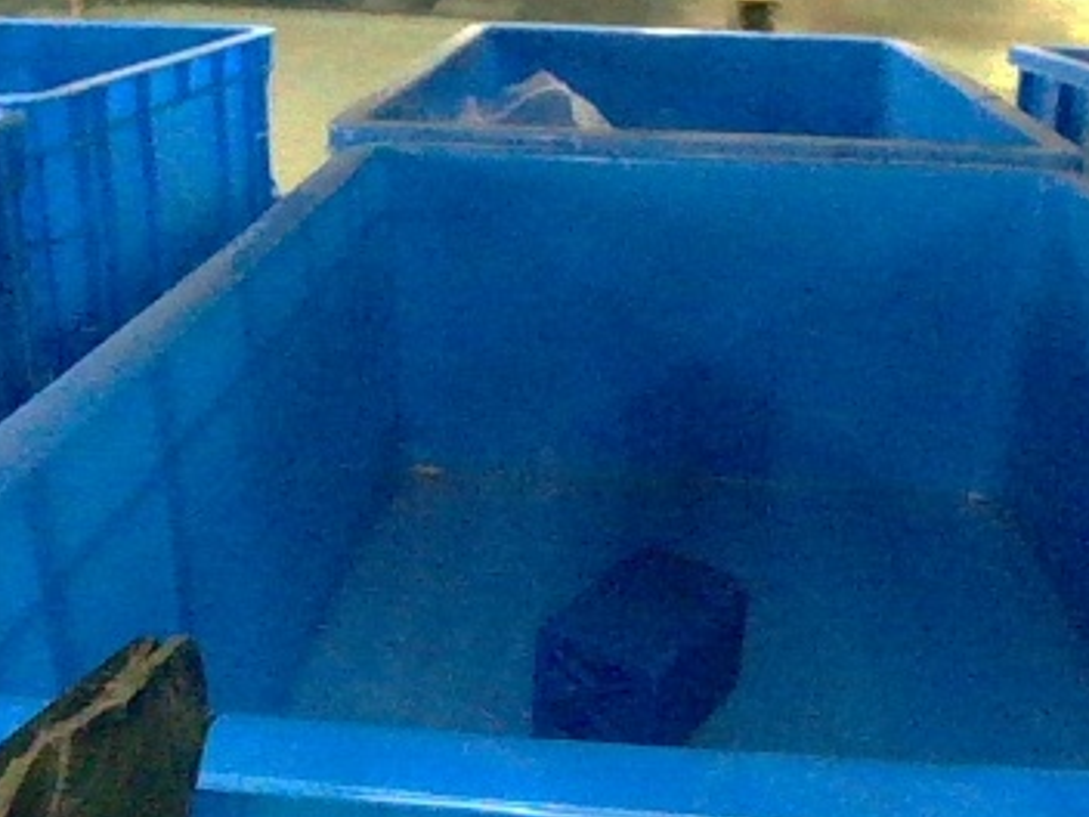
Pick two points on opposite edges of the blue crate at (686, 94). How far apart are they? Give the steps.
Actual size ~ 33.9 cm
Edges: (396, 85), (1008, 105)
Size in pixels = sqrt((1008 - 396)**2 + (105 - 85)**2) = 612 px
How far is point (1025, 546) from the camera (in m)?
0.536
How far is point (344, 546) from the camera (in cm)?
50.0
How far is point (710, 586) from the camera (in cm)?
42.4
